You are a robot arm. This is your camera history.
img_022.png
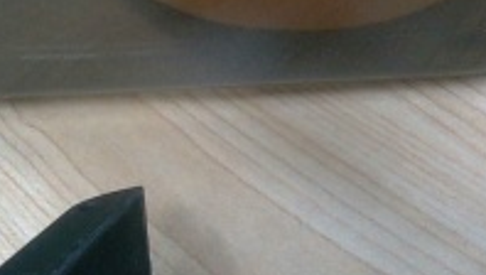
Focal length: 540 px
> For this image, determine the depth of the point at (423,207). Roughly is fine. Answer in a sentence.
The point at (423,207) sits 11 cm from the camera.
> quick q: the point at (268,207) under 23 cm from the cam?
yes
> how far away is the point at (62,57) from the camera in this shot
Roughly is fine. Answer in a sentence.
The point at (62,57) appears at a camera distance of 12 cm.
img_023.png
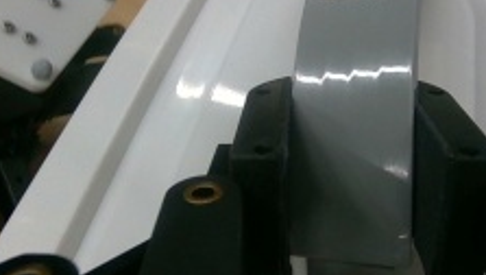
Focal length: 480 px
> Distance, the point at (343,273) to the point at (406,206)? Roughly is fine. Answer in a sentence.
The Euclidean distance from the point at (343,273) to the point at (406,206) measures 2 cm.
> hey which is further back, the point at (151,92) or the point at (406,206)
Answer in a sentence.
Given the point at (151,92) and the point at (406,206), the farther one from the lens is the point at (151,92).
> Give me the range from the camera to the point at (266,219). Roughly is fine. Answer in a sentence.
In camera coordinates, the point at (266,219) has a depth of 8 cm.
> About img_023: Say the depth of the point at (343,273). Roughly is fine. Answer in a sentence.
Seen from the camera, the point at (343,273) lies at a depth of 10 cm.
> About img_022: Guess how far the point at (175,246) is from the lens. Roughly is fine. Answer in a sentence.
The point at (175,246) lies at roughly 11 cm from the camera.
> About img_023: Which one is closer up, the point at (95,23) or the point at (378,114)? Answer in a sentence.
Of the point at (95,23) and the point at (378,114), the one in front from the camera's view is the point at (378,114).
